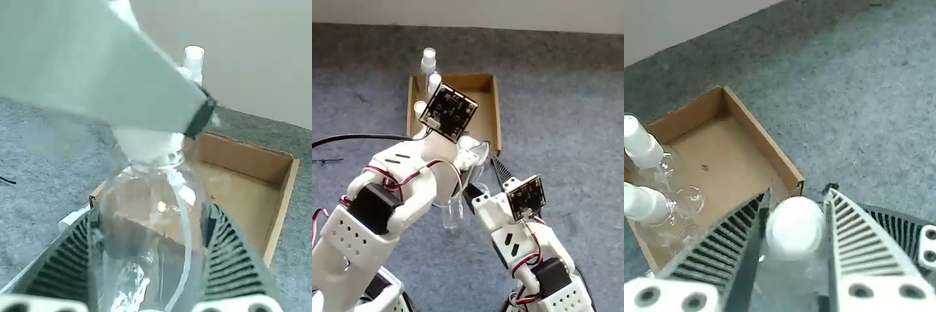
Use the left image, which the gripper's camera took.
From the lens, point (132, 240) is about 10.6 centimetres away.
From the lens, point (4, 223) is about 28.3 centimetres away.
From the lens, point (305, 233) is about 27.7 centimetres away.
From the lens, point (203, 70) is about 48.4 centimetres away.
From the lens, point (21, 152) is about 38.0 centimetres away.
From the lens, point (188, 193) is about 10.8 centimetres away.
